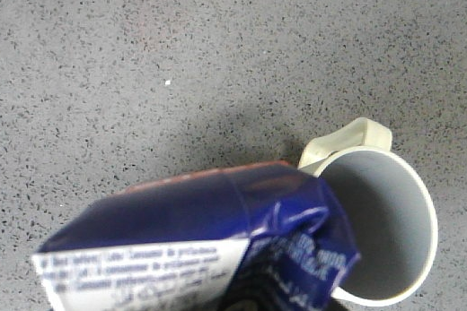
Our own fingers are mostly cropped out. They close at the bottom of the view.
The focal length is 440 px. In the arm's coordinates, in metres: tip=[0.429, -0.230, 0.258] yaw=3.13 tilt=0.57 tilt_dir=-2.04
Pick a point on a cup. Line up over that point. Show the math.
Cup: pixel (383, 194)
Going straight down, the gripper lands at: (200, 301)
Offset right in the picture ≈ 0.146 m
Offset up in the picture ≈ 0.046 m
Picture right, in the arm's axes = (cos(yaw), sin(yaw)) = (cos(3.13), sin(3.13)) = (-1.000, 0.012)
Picture up, in the arm's axes = (-sin(yaw), cos(yaw)) = (-0.012, -1.000)
Move = offset right × picture right + offset up × picture up = 0.146 × (-1.000, 0.012) + 0.046 × (-0.012, -1.000) = (-0.147, -0.044) m
New position = tip + move = (0.429, -0.230) + (-0.147, -0.044) = (0.282, -0.274) m
Length of the move = √((-0.147)² + (-0.044)²) = 0.153 m
Lined up to begin with (within 0.02 m)? 0.153 ≥ 0.02, so no
